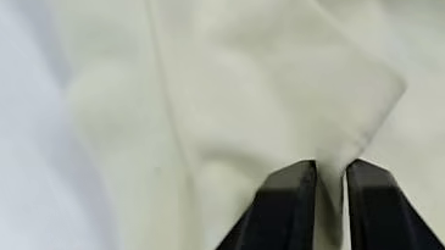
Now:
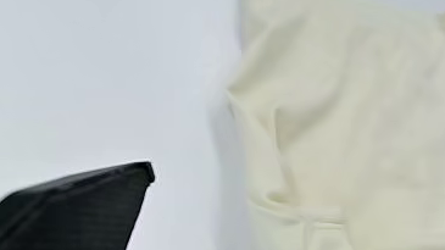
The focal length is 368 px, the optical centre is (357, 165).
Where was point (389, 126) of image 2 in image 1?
out of view
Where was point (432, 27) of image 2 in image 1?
out of view
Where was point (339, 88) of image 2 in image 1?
out of view
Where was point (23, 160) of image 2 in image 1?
out of view
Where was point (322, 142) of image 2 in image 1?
out of view
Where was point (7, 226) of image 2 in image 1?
on the gripper
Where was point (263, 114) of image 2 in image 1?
out of view
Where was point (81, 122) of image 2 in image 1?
out of view
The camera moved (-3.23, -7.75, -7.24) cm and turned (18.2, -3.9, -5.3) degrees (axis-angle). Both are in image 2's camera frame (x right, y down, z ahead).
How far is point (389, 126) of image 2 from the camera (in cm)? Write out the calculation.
Same point in image 1: out of view, so can't triangulate
Estimated depth: about 29.6 cm
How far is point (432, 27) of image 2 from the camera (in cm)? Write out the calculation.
Same point in image 1: out of view, so can't triangulate
Estimated depth: about 41.2 cm
